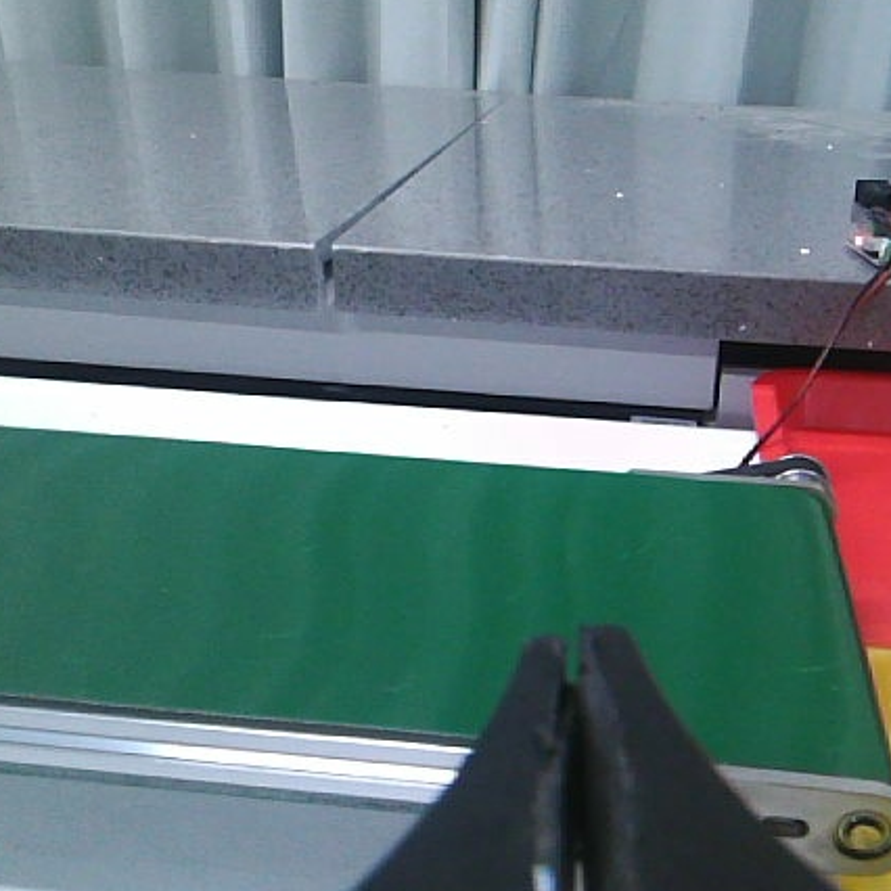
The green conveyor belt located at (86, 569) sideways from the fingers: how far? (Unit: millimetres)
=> 156 mm left
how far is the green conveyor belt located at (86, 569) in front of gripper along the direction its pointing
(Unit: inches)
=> About 7.6 in
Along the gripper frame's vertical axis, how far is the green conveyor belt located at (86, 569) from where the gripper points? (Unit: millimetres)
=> 85 mm down
